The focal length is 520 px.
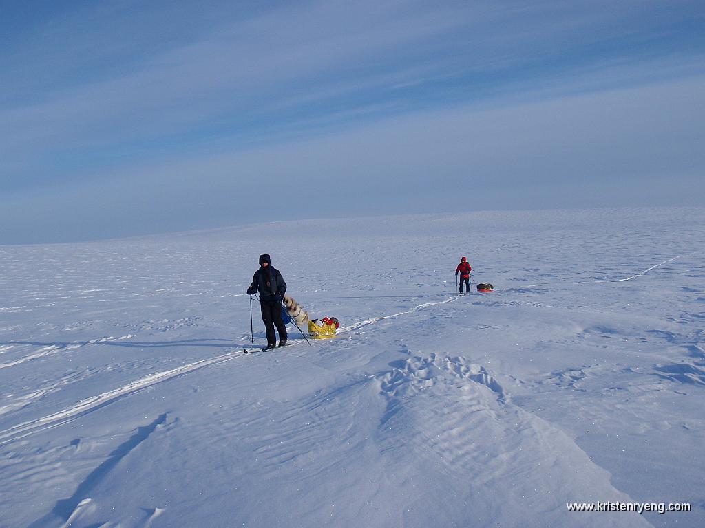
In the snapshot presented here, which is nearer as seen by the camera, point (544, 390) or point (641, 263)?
point (544, 390)

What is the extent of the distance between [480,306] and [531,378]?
17.1 feet

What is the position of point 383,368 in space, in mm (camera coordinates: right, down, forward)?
(391, 1341, 6703)

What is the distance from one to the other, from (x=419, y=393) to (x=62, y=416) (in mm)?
4293

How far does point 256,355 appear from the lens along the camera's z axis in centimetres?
834

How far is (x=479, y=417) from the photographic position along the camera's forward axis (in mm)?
4859

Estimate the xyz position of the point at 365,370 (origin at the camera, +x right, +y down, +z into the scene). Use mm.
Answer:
(173, 1368, 6750)

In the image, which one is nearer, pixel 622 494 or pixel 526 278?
pixel 622 494

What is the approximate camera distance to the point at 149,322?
12.7 metres

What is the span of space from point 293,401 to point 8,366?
6672mm

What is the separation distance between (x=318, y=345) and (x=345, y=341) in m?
0.47

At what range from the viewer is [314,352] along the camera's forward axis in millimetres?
8164

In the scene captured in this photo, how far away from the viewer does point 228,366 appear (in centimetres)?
770

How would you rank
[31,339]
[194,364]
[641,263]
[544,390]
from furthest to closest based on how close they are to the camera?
[641,263]
[31,339]
[194,364]
[544,390]

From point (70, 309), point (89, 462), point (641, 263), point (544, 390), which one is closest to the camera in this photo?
point (89, 462)

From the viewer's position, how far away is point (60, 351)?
10258 mm

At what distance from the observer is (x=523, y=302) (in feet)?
37.9

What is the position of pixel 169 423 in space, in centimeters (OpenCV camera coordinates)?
(-190, 165, 543)

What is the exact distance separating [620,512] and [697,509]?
1.63ft

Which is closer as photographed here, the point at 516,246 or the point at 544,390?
the point at 544,390

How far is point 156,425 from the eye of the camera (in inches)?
215

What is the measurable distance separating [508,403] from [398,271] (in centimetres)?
1706

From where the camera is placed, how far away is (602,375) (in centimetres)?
607
